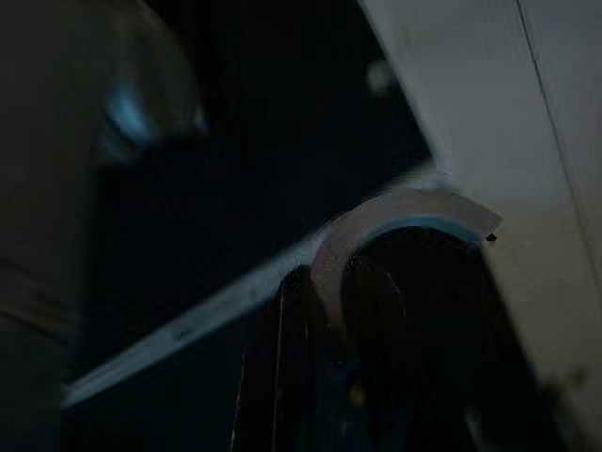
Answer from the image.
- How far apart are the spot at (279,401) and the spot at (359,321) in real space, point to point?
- 2.2 cm
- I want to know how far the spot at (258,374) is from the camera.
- 7.2 cm
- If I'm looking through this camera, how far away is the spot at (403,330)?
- 7.7 cm
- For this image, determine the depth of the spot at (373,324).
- 7.9 cm
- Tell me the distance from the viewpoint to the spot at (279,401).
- 7.0 cm
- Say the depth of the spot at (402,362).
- 7.1 cm
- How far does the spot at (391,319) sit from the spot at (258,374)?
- 3.0 cm
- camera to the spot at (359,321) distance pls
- 7.8 cm
